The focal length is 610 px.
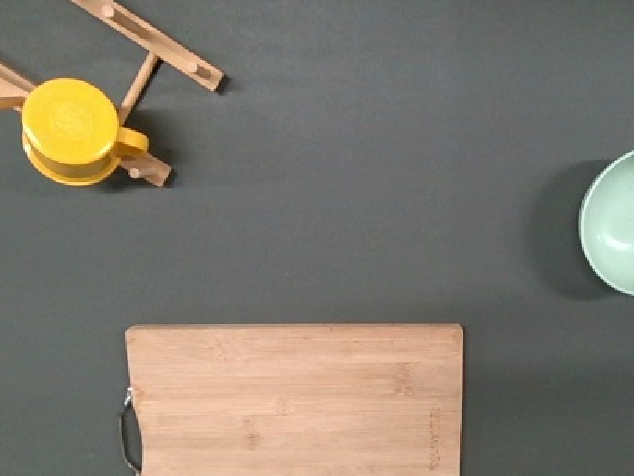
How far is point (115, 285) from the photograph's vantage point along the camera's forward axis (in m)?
0.62

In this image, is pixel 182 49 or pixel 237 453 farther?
pixel 237 453

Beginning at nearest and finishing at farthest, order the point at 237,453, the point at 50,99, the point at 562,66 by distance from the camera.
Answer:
the point at 50,99, the point at 562,66, the point at 237,453

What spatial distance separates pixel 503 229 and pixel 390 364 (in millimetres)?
171

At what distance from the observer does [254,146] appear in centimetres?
58.6

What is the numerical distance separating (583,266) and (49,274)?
20.58 inches

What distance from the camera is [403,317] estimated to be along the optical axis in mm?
594

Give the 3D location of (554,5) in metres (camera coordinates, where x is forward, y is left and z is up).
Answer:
(0.540, -0.213, 0.209)

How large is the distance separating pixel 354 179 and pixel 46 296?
0.33m

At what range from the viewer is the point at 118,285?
2.027 feet

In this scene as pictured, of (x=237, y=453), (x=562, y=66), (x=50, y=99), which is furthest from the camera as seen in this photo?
(x=237, y=453)

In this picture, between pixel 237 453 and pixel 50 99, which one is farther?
pixel 237 453

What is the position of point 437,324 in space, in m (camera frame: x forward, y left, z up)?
(0.582, -0.118, -0.085)

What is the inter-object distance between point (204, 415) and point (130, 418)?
8.1cm

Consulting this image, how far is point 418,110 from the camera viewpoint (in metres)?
0.57

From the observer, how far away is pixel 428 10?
553mm

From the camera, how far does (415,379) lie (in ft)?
1.93

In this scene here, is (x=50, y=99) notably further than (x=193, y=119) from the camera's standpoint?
No

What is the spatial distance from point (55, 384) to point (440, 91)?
481mm

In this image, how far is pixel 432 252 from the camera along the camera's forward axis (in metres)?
0.58

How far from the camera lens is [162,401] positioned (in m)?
0.62

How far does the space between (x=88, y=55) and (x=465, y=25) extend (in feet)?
1.12

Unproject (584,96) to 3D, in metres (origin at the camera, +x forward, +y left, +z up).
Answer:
(0.548, -0.247, 0.131)
